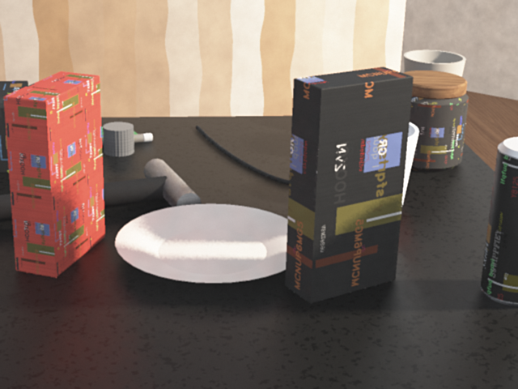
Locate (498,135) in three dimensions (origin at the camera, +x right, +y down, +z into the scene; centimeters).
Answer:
(90.5, -22.1, 356.5)

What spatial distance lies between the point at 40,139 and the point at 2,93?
337 mm

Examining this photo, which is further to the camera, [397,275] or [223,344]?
[397,275]

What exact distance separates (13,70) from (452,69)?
69.2 cm

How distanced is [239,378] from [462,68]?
2.060 feet

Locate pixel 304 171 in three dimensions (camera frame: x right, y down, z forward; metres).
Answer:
(0.037, -0.018, 0.758)

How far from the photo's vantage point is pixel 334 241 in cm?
77.7

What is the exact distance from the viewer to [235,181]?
1.053 metres

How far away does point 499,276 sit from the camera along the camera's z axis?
0.786 metres

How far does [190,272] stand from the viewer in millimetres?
825

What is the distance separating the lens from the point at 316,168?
29.27 inches

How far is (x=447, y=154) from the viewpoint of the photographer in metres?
1.091

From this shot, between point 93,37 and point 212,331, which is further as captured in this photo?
point 93,37

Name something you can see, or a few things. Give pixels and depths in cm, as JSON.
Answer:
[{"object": "jar", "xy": [438, 119], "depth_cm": 107.1}, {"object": "cap", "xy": [118, 138], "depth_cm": 111.2}]

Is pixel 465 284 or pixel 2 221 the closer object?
pixel 465 284

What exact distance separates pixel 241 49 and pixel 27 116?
30.03 inches

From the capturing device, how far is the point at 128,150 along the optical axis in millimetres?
1122

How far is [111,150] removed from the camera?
111.9cm
